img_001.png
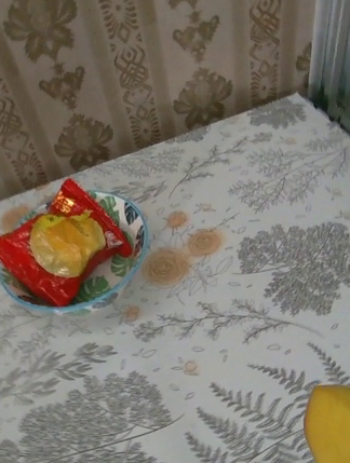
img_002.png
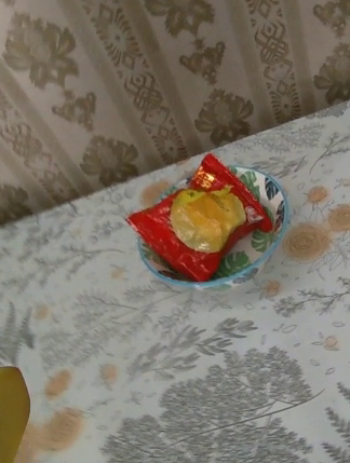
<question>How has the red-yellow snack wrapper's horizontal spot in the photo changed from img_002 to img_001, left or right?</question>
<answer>left</answer>
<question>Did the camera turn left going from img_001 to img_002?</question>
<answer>yes</answer>
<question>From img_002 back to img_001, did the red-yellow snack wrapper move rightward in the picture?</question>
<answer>no</answer>
